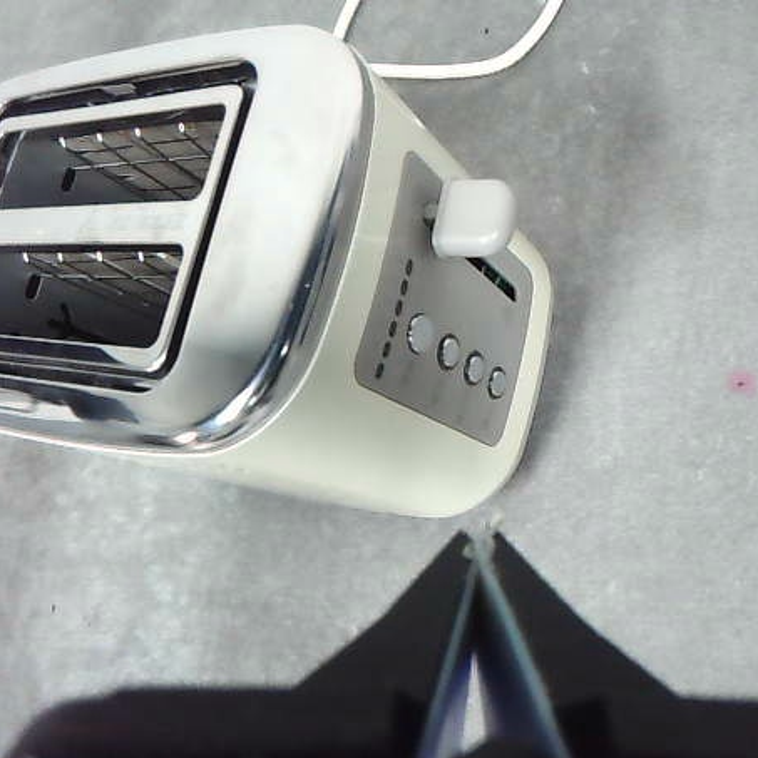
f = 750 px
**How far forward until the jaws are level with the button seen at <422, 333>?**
14.8 cm.

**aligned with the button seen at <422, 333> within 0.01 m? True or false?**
False.

